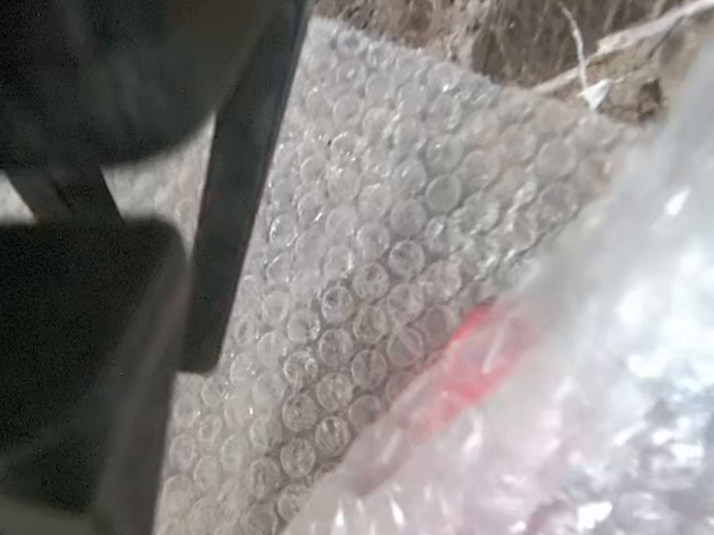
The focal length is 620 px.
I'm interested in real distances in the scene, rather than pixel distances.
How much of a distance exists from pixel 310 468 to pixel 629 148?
11.1 cm

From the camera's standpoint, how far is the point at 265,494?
0.17 m

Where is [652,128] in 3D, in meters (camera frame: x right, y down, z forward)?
(0.069, -0.031, 0.165)

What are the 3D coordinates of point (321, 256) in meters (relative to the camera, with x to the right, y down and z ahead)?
(-0.012, -0.003, 0.182)

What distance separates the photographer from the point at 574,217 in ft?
0.54

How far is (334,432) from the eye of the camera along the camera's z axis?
0.558 ft

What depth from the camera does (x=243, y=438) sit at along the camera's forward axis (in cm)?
17.6

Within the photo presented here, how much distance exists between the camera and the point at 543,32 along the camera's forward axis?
179 millimetres

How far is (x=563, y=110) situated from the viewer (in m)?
0.17

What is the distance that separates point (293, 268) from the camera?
18.4cm

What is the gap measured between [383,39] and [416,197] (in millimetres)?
49

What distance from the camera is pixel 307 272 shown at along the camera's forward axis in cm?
18.2

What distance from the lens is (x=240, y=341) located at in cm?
18.4

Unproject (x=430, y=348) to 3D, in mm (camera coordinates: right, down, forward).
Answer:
(18, 20, 168)
